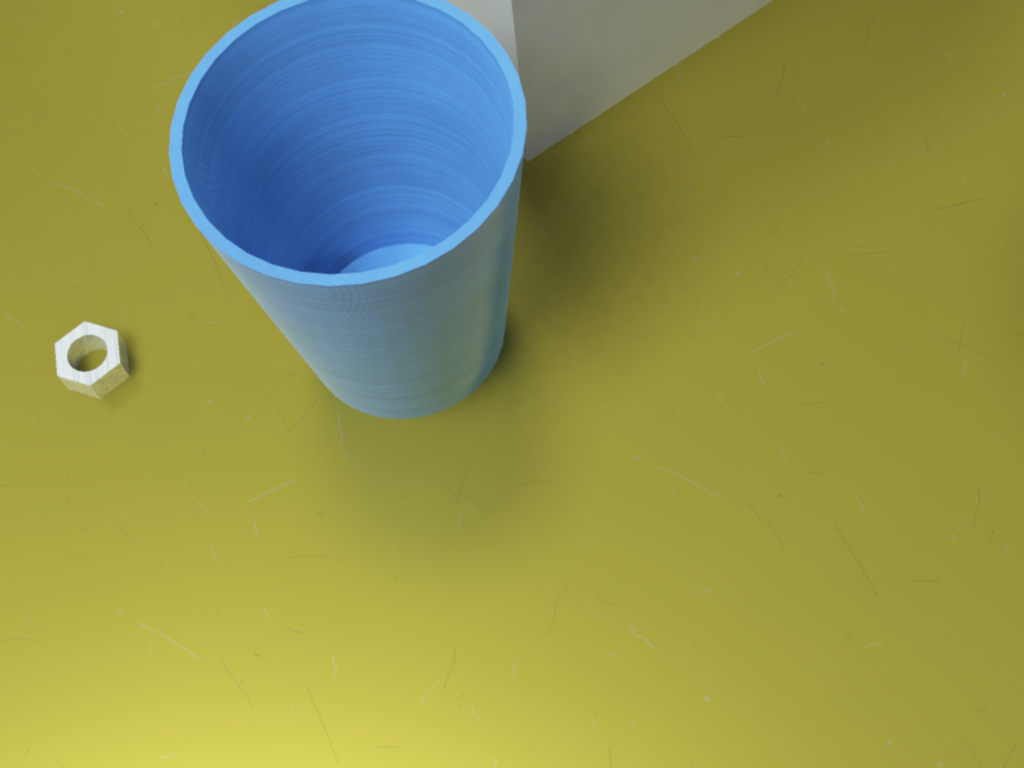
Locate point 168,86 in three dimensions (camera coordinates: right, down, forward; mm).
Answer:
(-116, -101, 506)

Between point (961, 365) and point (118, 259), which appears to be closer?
point (961, 365)

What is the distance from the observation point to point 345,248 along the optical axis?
1.514ft

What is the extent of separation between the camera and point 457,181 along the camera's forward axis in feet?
1.42

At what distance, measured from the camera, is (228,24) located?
516 millimetres

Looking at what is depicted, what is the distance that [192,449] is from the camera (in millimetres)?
450

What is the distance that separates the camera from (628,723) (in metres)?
0.41

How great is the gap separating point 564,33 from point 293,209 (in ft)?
0.31

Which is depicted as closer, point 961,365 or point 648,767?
point 648,767

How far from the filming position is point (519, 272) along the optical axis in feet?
1.53

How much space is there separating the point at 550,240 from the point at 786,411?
0.302 ft

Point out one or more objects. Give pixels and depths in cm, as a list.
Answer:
- nut (82,346): 46.1 cm

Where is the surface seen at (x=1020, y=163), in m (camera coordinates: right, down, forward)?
(0.161, -0.070, 0.472)

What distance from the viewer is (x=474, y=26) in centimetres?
37.3

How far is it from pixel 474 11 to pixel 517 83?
87 mm

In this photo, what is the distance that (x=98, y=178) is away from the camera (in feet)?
1.62

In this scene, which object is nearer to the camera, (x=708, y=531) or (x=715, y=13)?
(x=708, y=531)

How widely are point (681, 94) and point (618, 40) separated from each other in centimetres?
3.8
